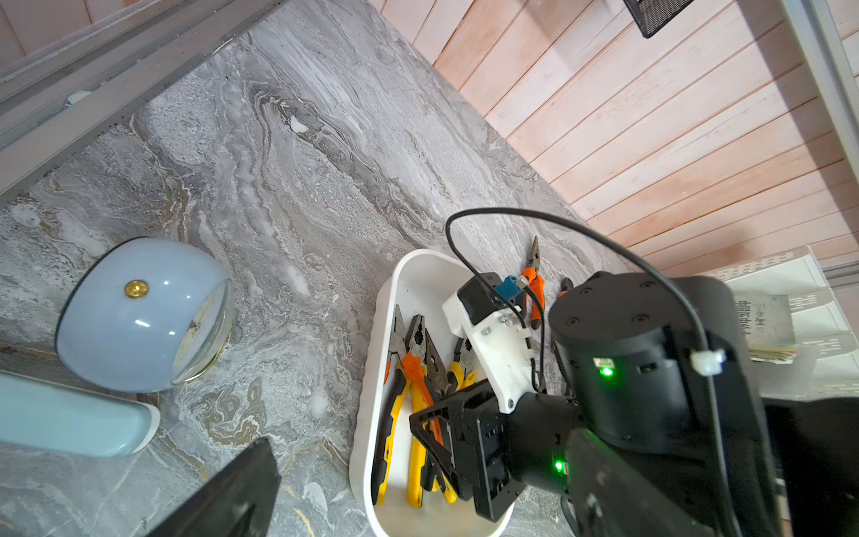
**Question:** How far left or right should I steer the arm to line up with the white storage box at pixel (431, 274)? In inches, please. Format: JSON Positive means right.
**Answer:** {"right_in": 0.4}

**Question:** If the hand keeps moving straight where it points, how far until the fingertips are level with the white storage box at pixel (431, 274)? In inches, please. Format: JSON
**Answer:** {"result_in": 10.0}

